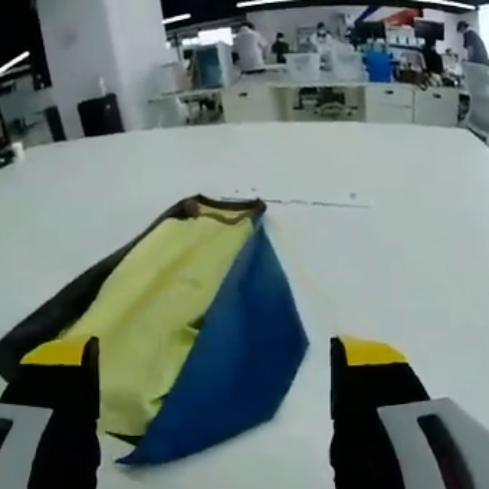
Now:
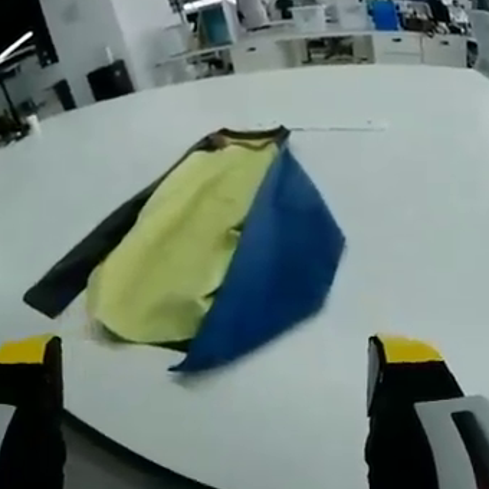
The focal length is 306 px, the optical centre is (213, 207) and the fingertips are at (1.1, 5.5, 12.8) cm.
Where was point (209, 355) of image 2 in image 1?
[160, 450]
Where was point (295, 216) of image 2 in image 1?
[261, 305]
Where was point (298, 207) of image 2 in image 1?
[266, 295]
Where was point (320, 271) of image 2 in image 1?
[278, 374]
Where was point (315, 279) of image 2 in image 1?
[273, 384]
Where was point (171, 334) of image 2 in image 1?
[122, 427]
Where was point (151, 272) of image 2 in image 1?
[108, 355]
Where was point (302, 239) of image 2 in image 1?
[266, 333]
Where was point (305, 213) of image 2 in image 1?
[272, 303]
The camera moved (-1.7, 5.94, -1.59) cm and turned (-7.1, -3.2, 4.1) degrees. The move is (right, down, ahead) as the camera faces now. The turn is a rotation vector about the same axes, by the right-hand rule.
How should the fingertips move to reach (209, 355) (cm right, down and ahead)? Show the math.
Same point in image 1: (160, 450)
Lens distortion: too large to triangulate
Estimated depth ~ 22.4 cm
Right of the camera ~ -0.3 cm
Down from the camera ~ 11.8 cm
From the fingertips = (right, down, depth) - fingertips = (-0.3, 11.8, 22.4) - (1.1, 5.5, 12.8) = (-1.4, 6.3, 9.6) cm
If I closed now, would that point be between the fingertips? no
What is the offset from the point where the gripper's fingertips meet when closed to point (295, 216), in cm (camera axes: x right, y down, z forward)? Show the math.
Same point in image 1: (261, 305)
Lens distortion: too large to triangulate
Estimated depth ~ 34.4 cm
Right of the camera ~ 9.5 cm
Down from the camera ~ 1.0 cm
From the fingertips = (right, down, depth) - fingertips = (9.5, 1.0, 34.4) - (1.1, 5.5, 12.8) = (8.4, -4.5, 21.6) cm
If I closed now, would that point be between the fingertips? no
